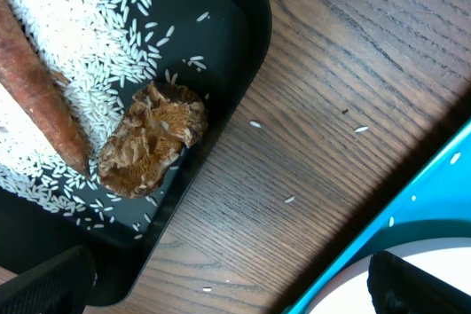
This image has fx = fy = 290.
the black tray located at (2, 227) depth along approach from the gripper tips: 66 mm
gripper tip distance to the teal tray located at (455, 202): 141 mm
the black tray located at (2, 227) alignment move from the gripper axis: 139 mm left, 40 mm down
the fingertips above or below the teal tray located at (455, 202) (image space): below
